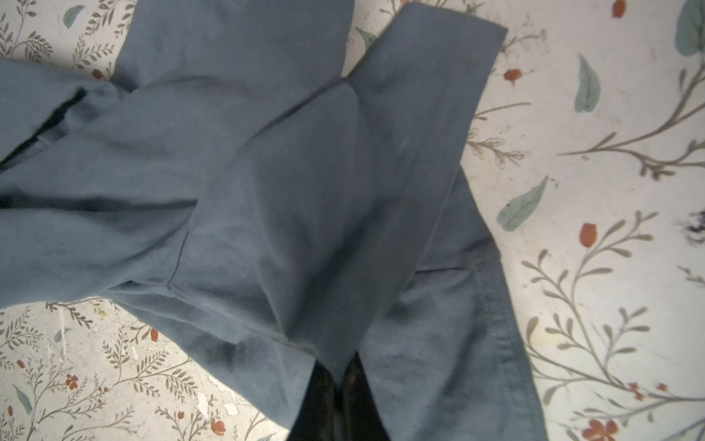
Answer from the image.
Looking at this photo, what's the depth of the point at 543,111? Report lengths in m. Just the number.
0.125
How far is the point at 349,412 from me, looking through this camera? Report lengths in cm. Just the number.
6.3
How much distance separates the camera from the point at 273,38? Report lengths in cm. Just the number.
13.9
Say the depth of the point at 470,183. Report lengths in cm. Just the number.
13.4
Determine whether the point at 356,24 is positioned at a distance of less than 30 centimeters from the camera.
yes
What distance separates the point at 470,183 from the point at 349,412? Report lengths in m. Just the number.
0.117
